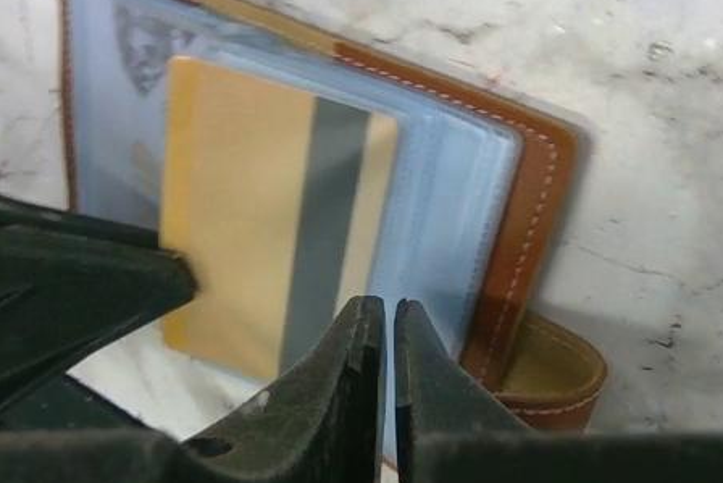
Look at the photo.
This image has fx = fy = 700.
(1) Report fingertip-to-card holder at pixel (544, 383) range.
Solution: approximately 0.036 m
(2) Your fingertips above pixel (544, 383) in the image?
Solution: yes
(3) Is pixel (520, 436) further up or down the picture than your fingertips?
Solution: down
